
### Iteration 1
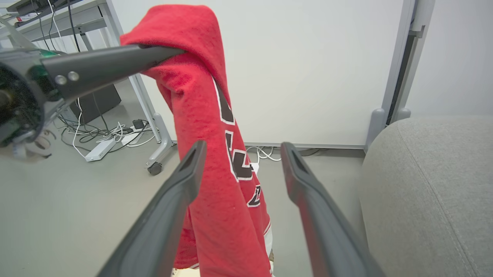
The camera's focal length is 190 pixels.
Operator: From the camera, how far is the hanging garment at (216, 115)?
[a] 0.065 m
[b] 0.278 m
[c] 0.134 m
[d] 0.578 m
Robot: c
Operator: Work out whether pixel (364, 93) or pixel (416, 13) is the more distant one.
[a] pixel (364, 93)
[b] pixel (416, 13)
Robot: a
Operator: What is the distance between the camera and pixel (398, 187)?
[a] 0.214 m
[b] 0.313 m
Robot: b

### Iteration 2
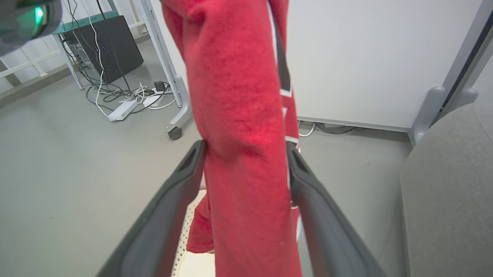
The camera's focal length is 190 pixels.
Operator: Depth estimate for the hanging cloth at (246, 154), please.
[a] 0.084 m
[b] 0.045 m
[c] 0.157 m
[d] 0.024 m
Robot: a
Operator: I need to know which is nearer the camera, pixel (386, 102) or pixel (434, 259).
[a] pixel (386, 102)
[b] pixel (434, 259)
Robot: b

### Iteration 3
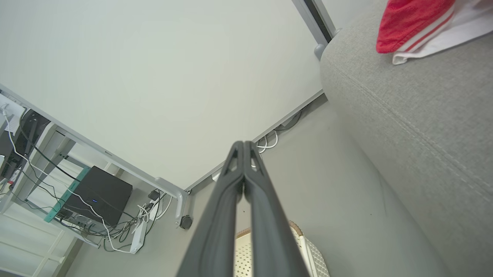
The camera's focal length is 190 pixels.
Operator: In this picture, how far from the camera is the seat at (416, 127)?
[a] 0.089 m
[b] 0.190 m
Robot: b
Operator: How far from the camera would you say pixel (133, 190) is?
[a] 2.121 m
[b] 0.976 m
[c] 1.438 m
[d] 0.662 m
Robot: a
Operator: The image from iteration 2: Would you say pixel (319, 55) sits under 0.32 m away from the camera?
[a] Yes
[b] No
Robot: b
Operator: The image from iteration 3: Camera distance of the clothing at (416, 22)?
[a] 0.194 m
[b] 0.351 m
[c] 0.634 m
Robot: a
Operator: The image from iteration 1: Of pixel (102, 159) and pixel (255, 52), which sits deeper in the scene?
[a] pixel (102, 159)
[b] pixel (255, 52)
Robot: a
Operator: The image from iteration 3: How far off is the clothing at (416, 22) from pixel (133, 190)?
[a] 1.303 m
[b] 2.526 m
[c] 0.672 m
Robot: b
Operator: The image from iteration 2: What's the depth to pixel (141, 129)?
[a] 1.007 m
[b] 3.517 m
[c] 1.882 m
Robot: a
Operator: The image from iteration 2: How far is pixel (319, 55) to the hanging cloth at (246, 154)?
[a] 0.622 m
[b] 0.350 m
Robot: a
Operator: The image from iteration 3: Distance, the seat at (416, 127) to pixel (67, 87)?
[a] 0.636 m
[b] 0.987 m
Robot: b
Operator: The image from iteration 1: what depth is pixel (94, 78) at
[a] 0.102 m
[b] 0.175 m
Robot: a
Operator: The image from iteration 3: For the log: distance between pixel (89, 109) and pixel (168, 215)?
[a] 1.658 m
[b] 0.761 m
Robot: b
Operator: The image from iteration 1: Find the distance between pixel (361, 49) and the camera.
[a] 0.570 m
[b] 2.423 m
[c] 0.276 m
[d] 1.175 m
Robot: a
